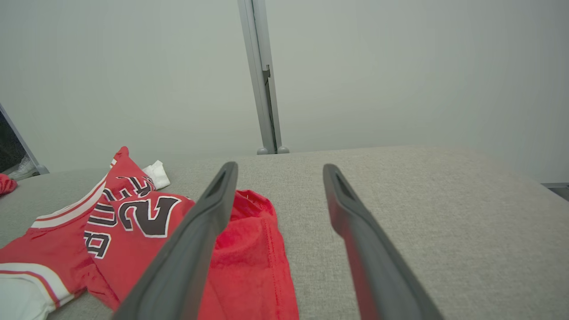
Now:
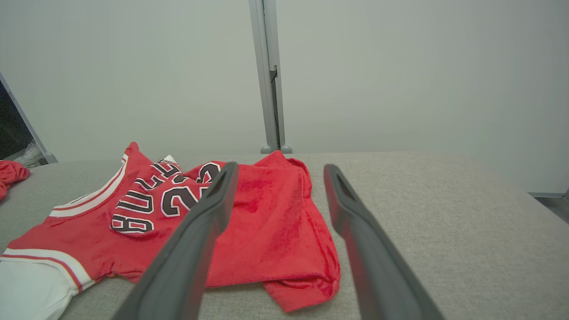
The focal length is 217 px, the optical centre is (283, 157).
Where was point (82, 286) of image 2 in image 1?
[60, 301]
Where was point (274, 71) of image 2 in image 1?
[266, 71]
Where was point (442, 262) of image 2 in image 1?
[454, 258]
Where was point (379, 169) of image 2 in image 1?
[379, 163]
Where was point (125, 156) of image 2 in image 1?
[114, 161]
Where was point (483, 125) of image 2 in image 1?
[483, 116]
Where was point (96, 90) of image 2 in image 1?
[86, 98]
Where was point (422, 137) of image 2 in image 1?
[421, 131]
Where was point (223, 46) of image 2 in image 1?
[214, 47]
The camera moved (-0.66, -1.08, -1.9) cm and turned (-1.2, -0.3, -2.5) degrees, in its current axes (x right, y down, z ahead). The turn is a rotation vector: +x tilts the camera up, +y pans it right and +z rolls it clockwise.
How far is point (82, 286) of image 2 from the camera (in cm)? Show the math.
Match in image 1: (60, 301)
Lens distortion: too large to triangulate
Estimated depth ~ 20.3 cm
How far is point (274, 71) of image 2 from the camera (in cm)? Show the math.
Match in image 1: (266, 71)
Lens distortion: small
Without the rotation = (266, 71) rotated by (1.2, 0.3, 2.5) degrees = (271, 65)
Parallax in y = 65 - 71 = -6 px, too small to triangulate
Estimated depth ~ 63.1 cm
